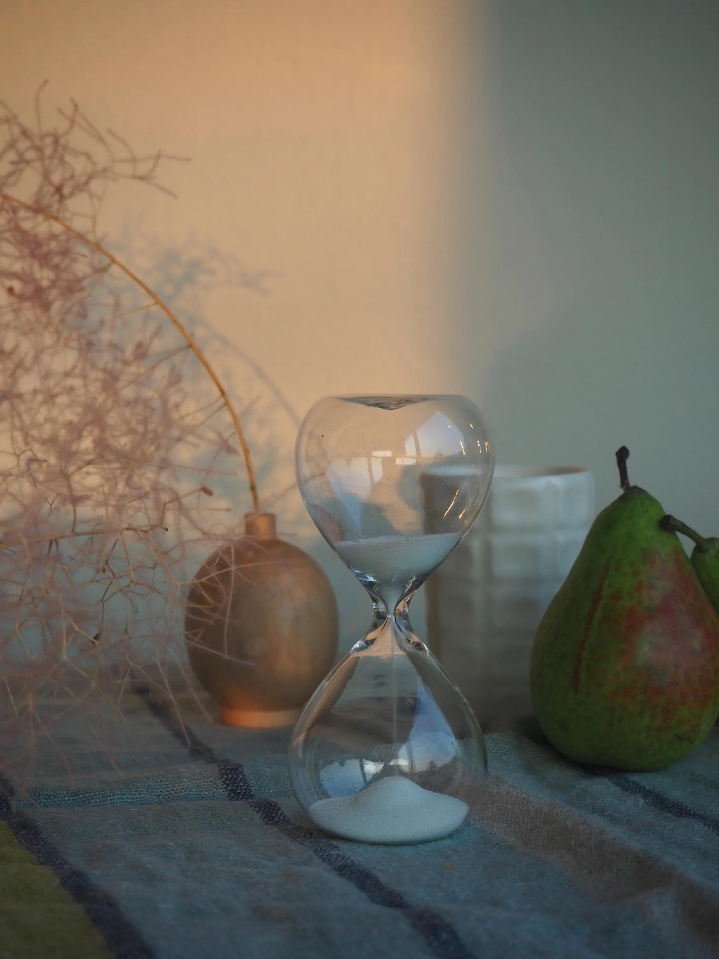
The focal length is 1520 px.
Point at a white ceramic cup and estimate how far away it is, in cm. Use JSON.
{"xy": [506, 583], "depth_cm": 64.3}
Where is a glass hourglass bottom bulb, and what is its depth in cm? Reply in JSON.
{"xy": [387, 745], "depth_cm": 50.0}
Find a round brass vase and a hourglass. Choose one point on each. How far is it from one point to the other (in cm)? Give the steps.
Round brass vase: at (260, 626), depth ~ 62.1 cm
Hourglass: at (389, 676), depth ~ 49.7 cm
Difference across the image ~ 5.1 cm
Depth difference = 62.1 - 49.7 = 12.4 cm
Total distance = sqrt(difference across the image**2 + depth difference**2) = sqrt(5.1**2 + 12.4**2) = 13.4 cm
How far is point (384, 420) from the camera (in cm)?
49.4
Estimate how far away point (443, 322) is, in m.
0.78
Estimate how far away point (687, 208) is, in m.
0.79
